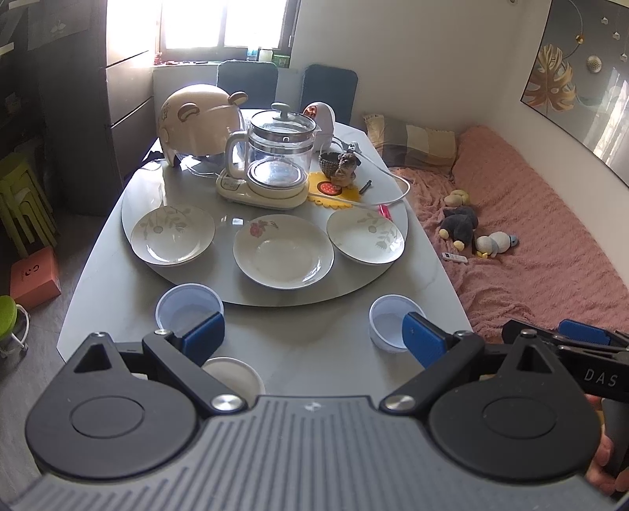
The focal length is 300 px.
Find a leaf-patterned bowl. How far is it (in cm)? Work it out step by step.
Pixel: (365, 236)
Endpoints: (331, 215), (398, 257)
Apparent size = √((398 - 331)² + (257 - 215)²) = 79 px
Real size ≈ 18.4 cm
Depth = focal length · real size / apparent size = 300 · 18.4 / 79 = 69.9 cm
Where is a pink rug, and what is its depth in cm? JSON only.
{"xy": [558, 275], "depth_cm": 110.9}
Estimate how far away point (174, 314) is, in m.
0.49
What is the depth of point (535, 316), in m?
1.14
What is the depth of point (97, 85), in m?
1.02
